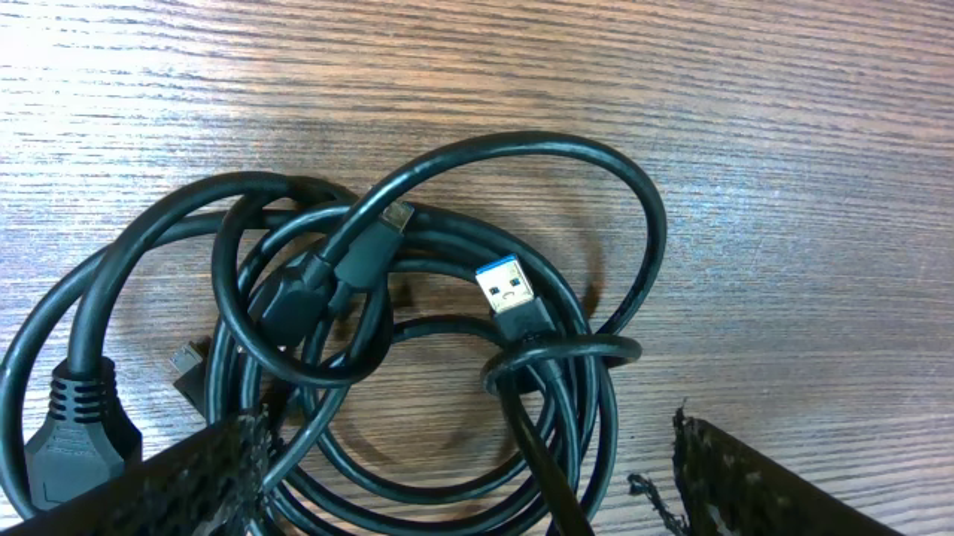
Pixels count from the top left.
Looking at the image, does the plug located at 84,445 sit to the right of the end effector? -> no
